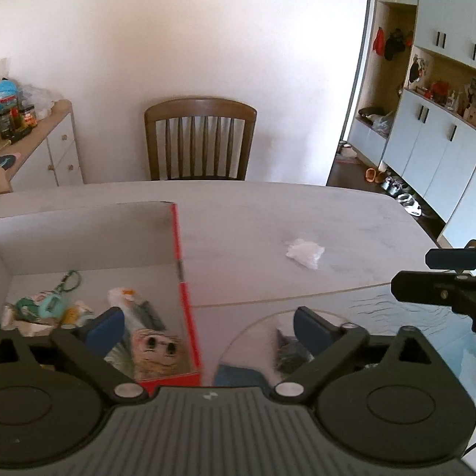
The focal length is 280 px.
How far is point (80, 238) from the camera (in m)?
0.336
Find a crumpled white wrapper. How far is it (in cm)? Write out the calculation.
Location: (304, 253)
Edge pixels: (287, 246), (320, 258)
Apparent span = √((320 - 287)² + (258 - 246)²) = 35 px
Actual span ≈ 5.6 cm
Distance from the camera = focal length · actual span / apparent span = 280 · 5.6 / 35 = 44.8 cm
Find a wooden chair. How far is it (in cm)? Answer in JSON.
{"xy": [200, 139], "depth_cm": 110.6}
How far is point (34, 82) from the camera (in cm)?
82.3
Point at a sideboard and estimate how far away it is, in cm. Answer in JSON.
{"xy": [40, 147], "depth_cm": 69.9}
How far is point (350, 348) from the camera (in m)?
0.073
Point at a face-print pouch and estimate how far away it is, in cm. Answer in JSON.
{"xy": [156, 346], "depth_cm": 23.1}
